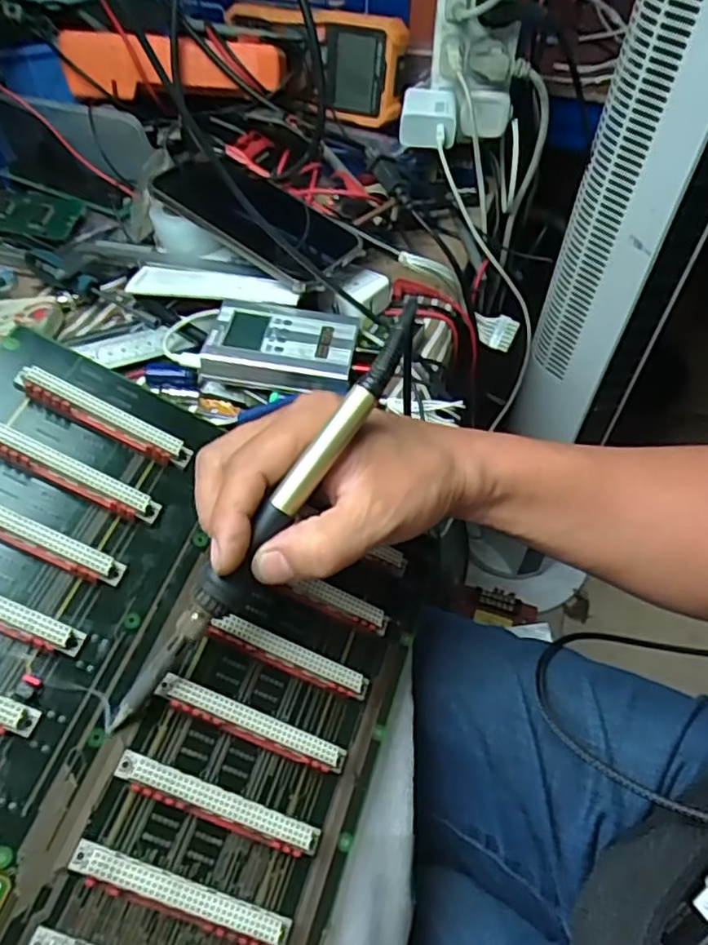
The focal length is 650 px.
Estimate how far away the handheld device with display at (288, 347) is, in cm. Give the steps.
Endpoints: (205, 341), (353, 359)
True size ≈ 10.5 cm
Apparent size = √((353 − 205)² + (359 − 341)²) = 149 px
Depth = focal length × true size / apparent size = 650 × 10.5 / 149 = 45.8 cm
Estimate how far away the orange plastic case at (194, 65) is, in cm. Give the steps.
Endpoints: (61, 65), (284, 72)
True size ≈ 17.5 cm
Apparent size = √((284 − 61)² + (72 − 65)²) = 223 px
Depth = focal length × true size / apparent size = 650 × 17.5 / 223 = 51.0 cm
